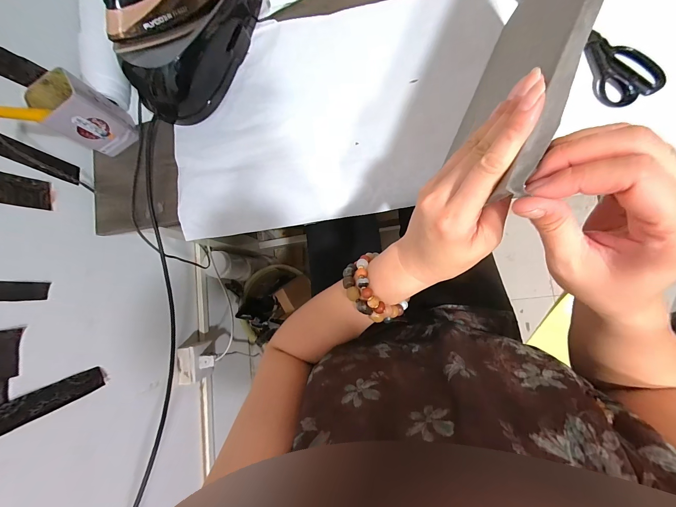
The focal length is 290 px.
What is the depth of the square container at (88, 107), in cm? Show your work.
Endpoints: (33, 83), (128, 147)
Actual size: about 18.2 cm
Size in the image = sqrt((128 - 33)^2 + (147 - 83)^2) = 115 px
Distance from the camera = focal length * actual size / size in the image = 290 * 18.2 / 115 = 45.9 cm
